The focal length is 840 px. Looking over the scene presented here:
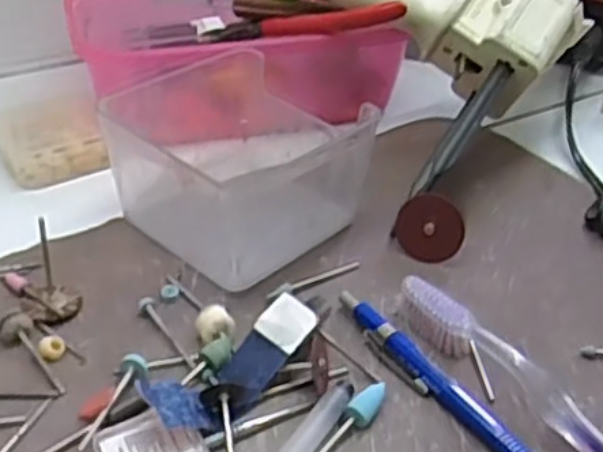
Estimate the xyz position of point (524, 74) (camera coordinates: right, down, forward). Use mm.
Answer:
(114, -77, 420)

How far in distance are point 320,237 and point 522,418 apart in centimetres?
12.5

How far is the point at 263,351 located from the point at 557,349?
12.5 cm

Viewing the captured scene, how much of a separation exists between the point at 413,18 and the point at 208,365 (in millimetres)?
214

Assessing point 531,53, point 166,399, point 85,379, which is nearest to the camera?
point 166,399

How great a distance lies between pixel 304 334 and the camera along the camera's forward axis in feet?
1.067

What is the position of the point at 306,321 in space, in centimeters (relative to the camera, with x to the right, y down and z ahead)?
(0.2, 3.7, 32.7)

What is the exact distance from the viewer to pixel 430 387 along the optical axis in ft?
1.059

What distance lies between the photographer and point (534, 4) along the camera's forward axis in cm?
42.7

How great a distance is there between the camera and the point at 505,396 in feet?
1.068

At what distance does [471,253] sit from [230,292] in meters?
0.115

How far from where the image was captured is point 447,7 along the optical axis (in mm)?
426

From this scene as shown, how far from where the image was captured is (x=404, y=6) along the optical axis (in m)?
0.426

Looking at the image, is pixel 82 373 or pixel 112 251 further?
pixel 112 251

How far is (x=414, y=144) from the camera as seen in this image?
1.578 feet

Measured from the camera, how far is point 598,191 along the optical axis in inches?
17.24

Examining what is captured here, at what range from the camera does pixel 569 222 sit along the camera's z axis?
0.417m

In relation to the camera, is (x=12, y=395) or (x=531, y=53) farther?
(x=531, y=53)

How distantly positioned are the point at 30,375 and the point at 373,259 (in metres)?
0.157

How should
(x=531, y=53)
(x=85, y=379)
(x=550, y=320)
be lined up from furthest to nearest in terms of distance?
1. (x=531, y=53)
2. (x=550, y=320)
3. (x=85, y=379)

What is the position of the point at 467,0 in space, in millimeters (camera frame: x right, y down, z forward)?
(85, -116, 423)

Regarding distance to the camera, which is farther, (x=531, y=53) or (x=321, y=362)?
(x=531, y=53)

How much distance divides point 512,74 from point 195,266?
0.189 m
